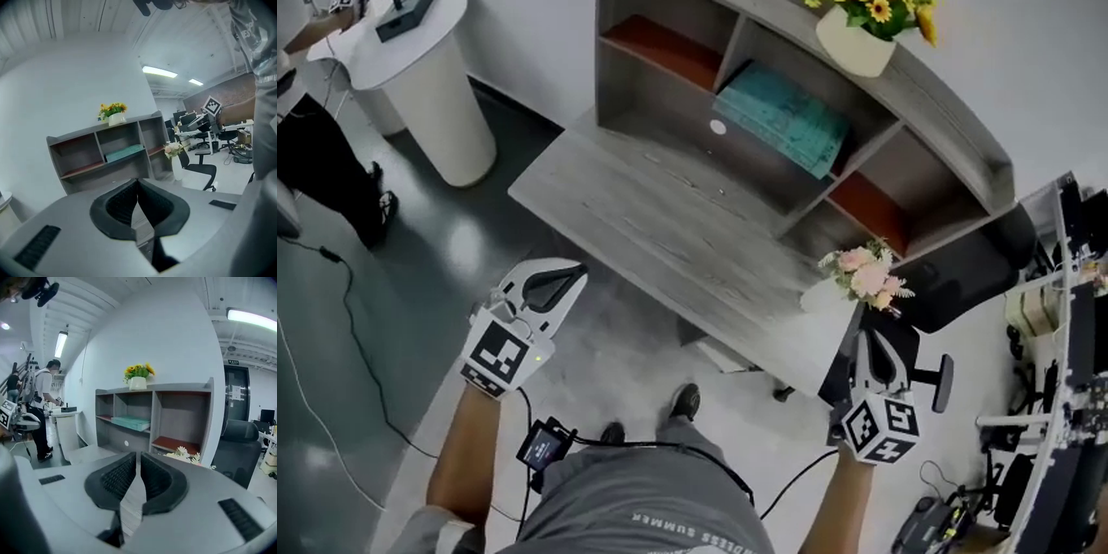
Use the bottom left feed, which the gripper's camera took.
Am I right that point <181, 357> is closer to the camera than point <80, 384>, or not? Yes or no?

Yes

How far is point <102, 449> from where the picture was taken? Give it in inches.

30.6 in

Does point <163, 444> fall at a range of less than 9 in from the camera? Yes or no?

No

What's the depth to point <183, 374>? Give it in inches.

15.2 in

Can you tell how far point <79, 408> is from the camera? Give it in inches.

57.2 in

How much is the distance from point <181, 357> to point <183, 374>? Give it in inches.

4.0 in

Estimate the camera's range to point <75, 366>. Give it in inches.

64.2 in

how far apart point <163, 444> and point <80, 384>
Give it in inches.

70.8 in

